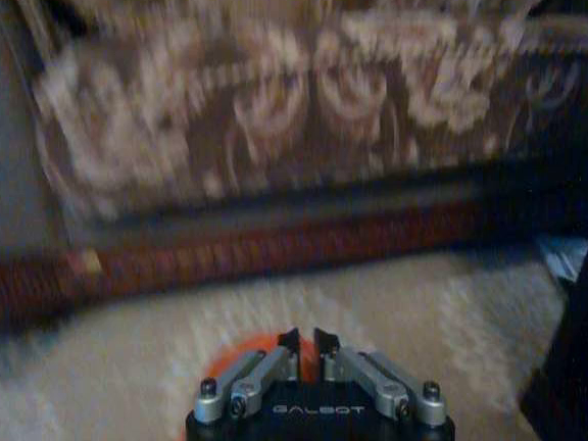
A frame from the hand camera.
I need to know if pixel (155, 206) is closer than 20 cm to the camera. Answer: no
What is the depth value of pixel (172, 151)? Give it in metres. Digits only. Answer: 0.579
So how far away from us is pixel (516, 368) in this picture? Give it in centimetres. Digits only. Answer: 69.4
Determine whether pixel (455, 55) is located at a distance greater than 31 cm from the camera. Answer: yes
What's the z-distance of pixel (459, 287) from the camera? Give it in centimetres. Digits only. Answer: 87.7
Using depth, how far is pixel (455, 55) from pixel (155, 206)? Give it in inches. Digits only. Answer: 24.2
